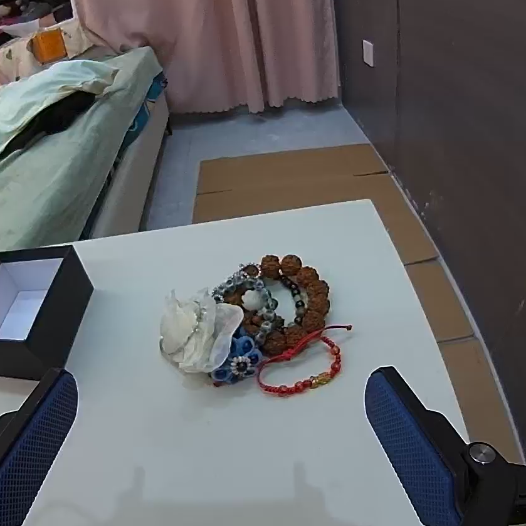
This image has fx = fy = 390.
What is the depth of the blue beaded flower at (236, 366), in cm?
27.5
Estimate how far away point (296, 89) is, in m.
1.56
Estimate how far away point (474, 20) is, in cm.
50.1
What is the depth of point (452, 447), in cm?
6.6
